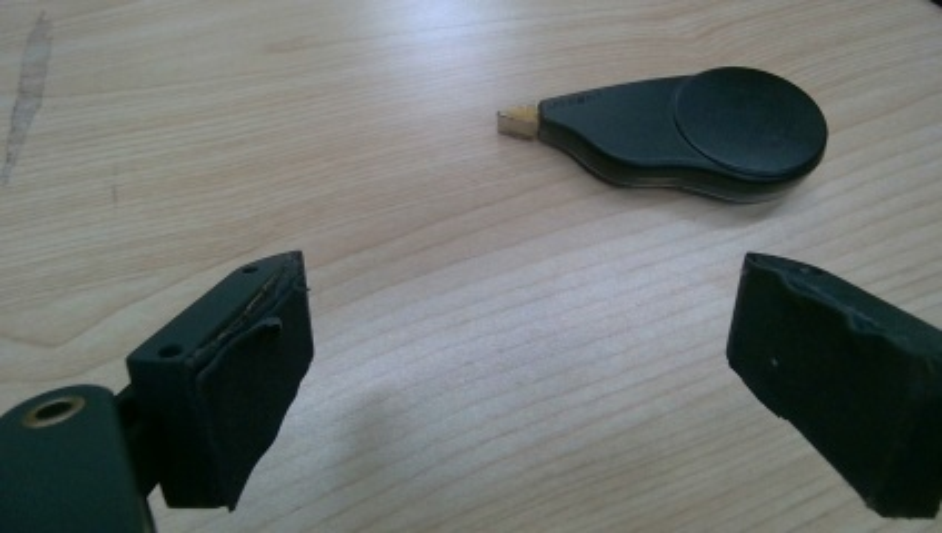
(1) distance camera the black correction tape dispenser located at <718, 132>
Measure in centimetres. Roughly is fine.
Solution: 15
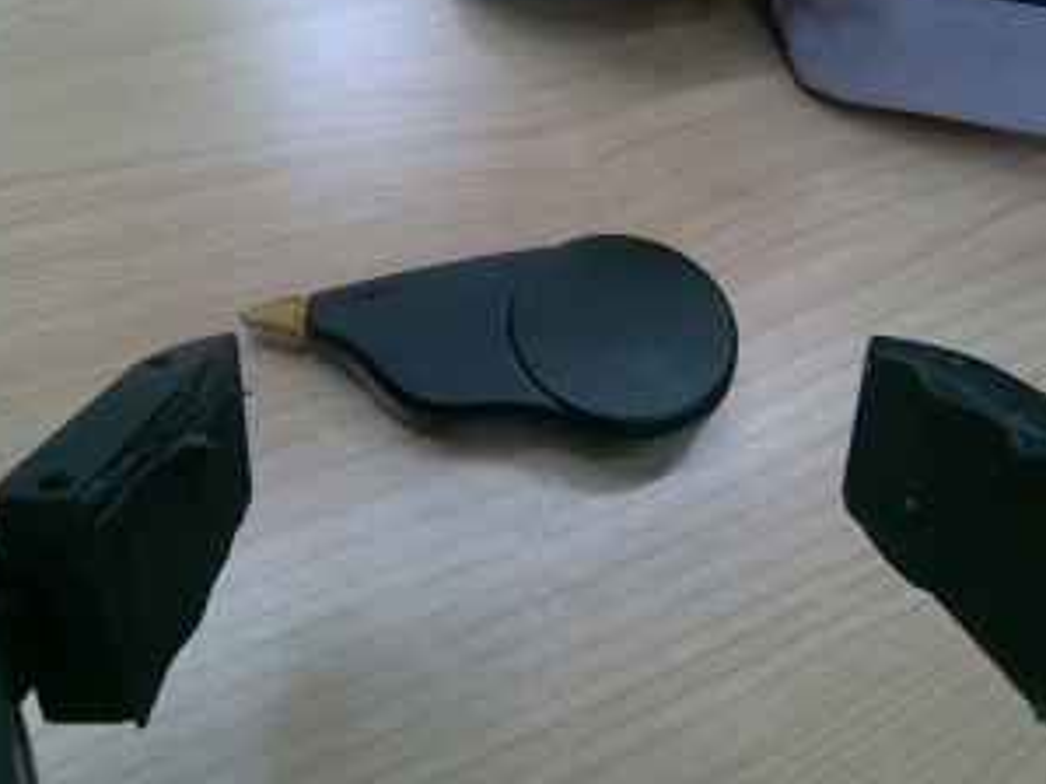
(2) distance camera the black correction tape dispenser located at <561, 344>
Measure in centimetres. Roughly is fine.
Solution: 15
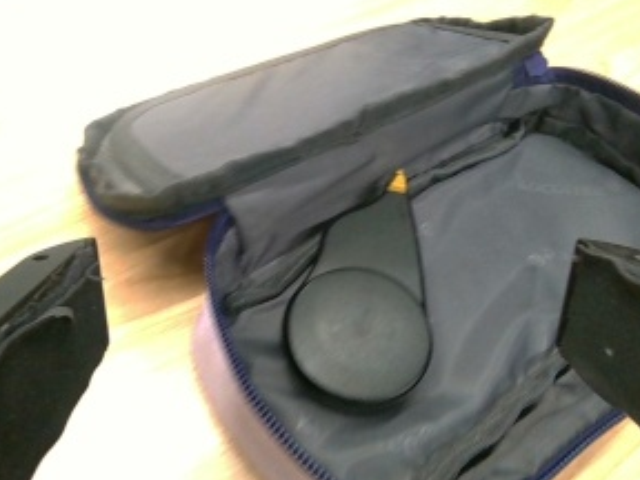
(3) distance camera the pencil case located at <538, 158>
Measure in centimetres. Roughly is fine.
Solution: 23
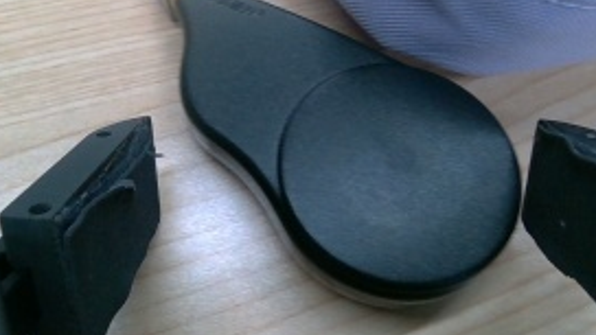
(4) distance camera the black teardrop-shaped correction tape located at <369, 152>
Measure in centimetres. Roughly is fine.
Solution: 9
